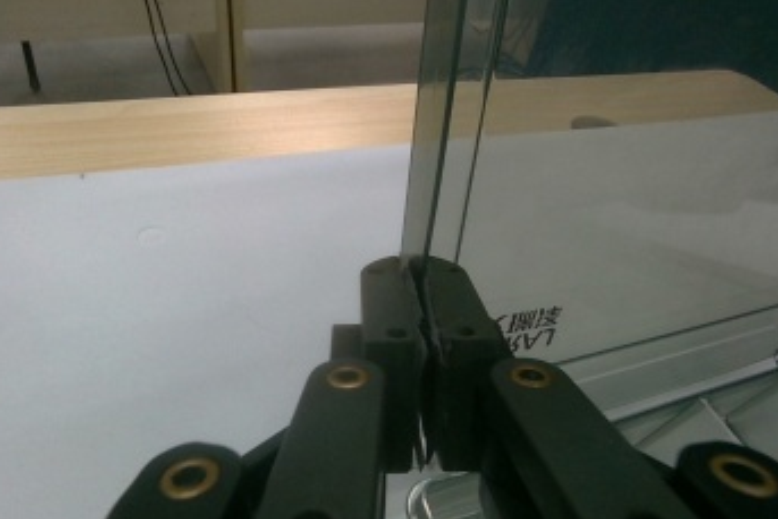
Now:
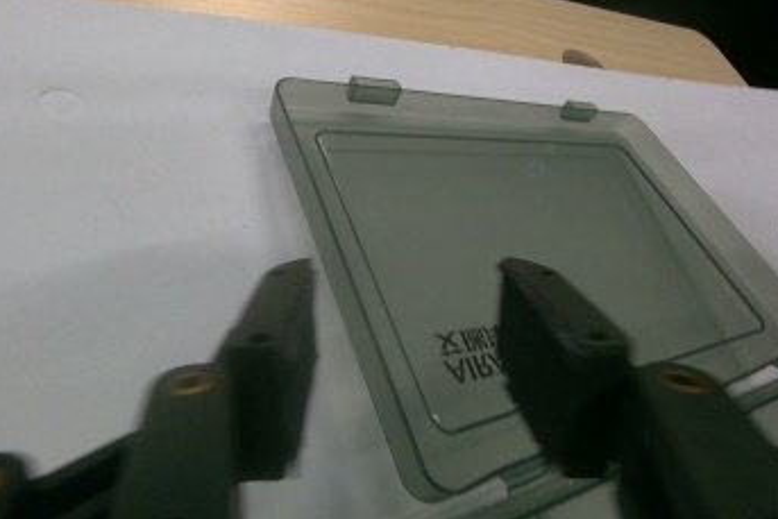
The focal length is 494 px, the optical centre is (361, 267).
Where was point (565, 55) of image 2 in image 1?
[575, 122]
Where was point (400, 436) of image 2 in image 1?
hidden
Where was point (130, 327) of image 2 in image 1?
[193, 379]
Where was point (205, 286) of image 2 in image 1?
[247, 346]
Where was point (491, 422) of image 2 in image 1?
hidden
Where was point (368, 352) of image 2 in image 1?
hidden
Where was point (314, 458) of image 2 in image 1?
hidden
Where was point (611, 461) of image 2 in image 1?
on the gripper
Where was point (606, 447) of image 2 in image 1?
on the gripper
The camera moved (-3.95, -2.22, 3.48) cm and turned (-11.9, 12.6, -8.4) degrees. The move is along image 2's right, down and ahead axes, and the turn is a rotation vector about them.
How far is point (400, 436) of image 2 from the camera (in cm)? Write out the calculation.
Match in image 1: hidden, so can't triangulate
Estimated depth ≈ 12.5 cm
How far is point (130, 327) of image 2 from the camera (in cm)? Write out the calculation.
Match in image 1: (193, 379)
Lens distortion: small
Corrected for the turn = (193, 379) rotated by (11.9, -12.6, 8.4) degrees = (56, 245)
Disparity in y = 245 − 327 = -82 px
Pixels from centre = 245 − 267 = -22 px
Depth = (focal length × move down − pixels from centre × move ahead) / disparity = (494 × (-2.22) − (-22) × 3.48) / (-82) = (-1096.68 − (-76.56)) / (-82) = -1020.12 / (-82) = 12.4 cm
